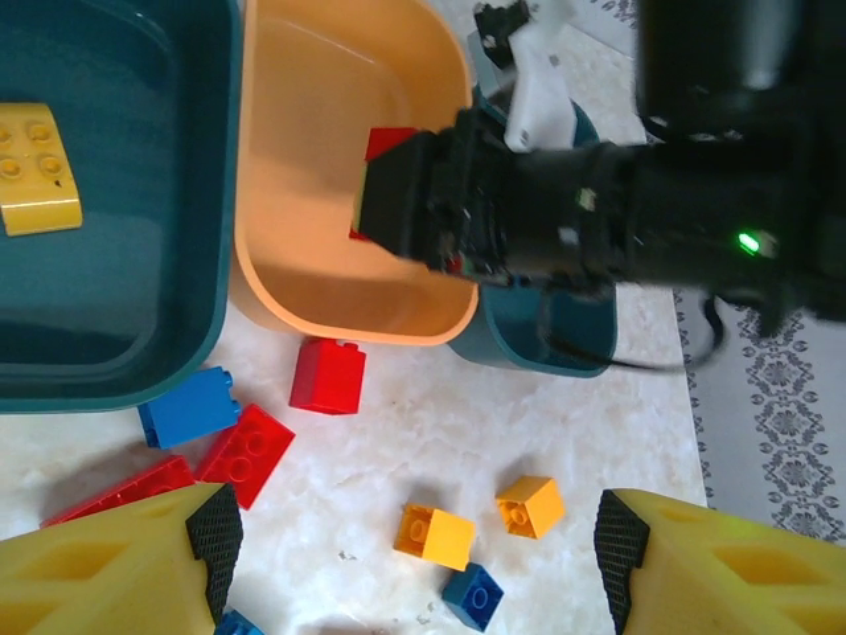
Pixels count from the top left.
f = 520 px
Is it true that the small blue brick at (198,409) is closer to the camera than the yellow brick at (530,506)? -> yes
If the photo is rotated 90 degrees clockwise, which ends up farther left: the yellow brick at (530,506) or the small blue brick at (198,409)? -> the yellow brick
Which sits closer to the frame's right border: the yellow brick at (530,506) or the small blue brick at (198,409)? -> the yellow brick
Suppose a light puff of air blows the yellow brick at (530,506) slightly toward the camera's right. Do the yellow brick at (530,506) and the small blue brick at (198,409) end up closer together or further apart? -> further apart
Which of the yellow brick at (530,506) or the small blue brick at (198,409) leaves more empty space between itself and the top of the image? -> the yellow brick
